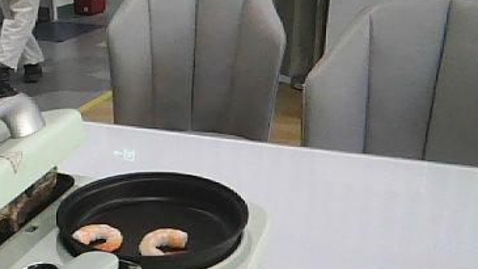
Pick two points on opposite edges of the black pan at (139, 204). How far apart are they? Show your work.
True size ≈ 15.6 cm
Opposite edges: (58, 224), (245, 224)
Apparent size = 245 − 58 = 187 px
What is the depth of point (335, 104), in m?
1.287
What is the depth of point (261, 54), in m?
1.729
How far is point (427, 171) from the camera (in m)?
0.847
